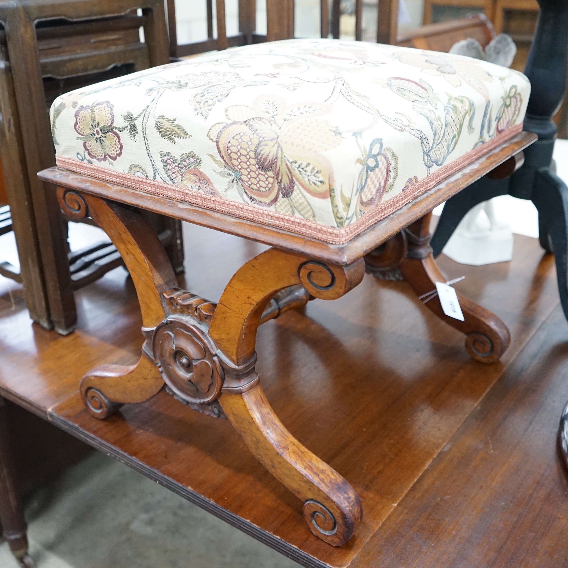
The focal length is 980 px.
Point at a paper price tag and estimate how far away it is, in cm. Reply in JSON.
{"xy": [449, 301], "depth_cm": 132.8}
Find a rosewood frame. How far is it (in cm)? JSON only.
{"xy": [253, 300], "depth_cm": 104.7}
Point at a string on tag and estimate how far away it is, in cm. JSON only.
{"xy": [435, 292], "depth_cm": 145.5}
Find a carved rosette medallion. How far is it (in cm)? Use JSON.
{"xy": [187, 360], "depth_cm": 112.9}
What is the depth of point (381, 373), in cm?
139.8
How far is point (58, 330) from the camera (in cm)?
148.4
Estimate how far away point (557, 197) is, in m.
1.427
